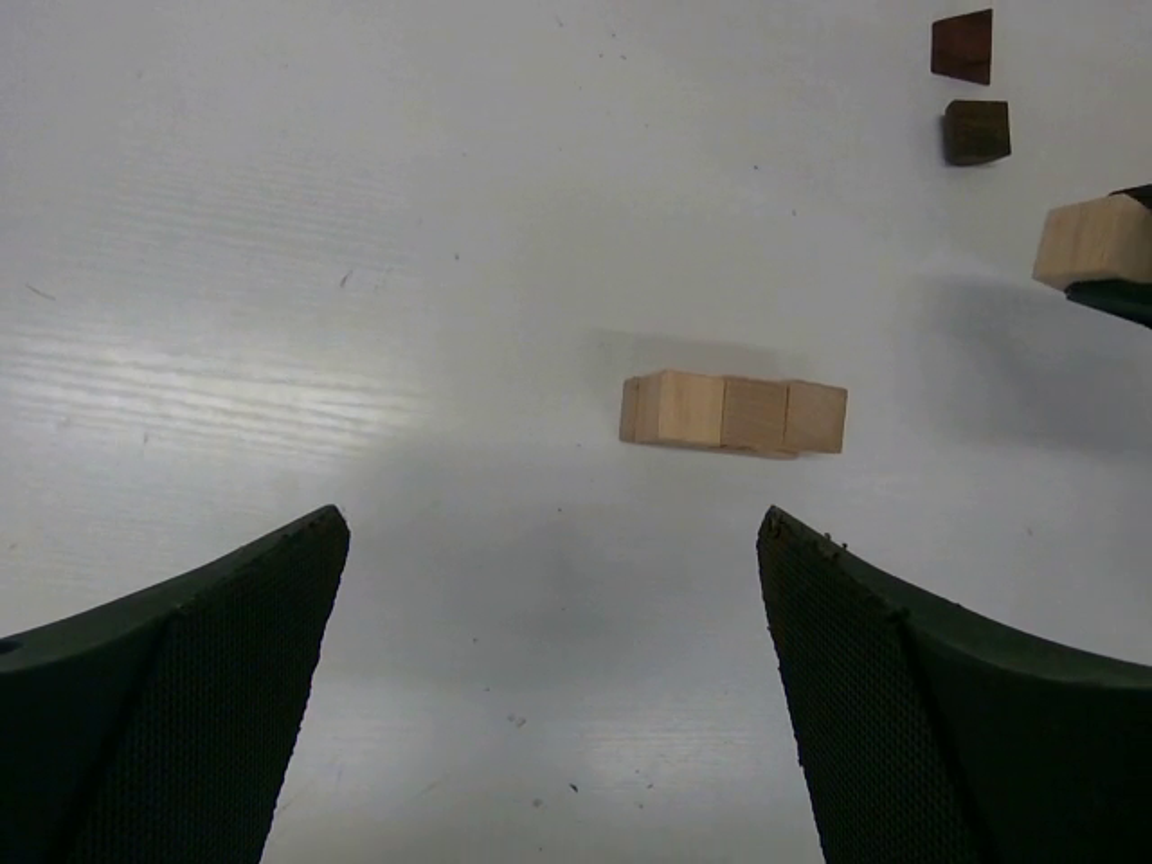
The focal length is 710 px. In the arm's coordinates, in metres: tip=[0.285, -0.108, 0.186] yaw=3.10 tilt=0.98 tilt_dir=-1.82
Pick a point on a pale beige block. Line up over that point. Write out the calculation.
Pale beige block: at (1098, 238)
Where the gripper would land: (449, 499)
Offset right in the image ≈ 0.220 m
Offset up in the image ≈ 0.099 m
Image right, in the arm's axes = (cos(yaw), sin(yaw)) = (cos(3.10), sin(3.10)) = (-0.999, 0.042)
Image up, in the arm's axes = (-sin(yaw), cos(yaw)) = (-0.042, -0.999)
Move = offset right · image right + offset up · image up = 0.220 · (-0.999, 0.042) + 0.099 · (-0.042, -0.999) = (-0.224, -0.090) m
Goal = tip + move = (0.285, -0.108) + (-0.224, -0.090) = (0.061, -0.198) m
Length of the move = √((-0.224)² + (-0.090)²) = 0.241 m
Lined up already (within 0.02 m)? 0.241 ≥ 0.02, so no
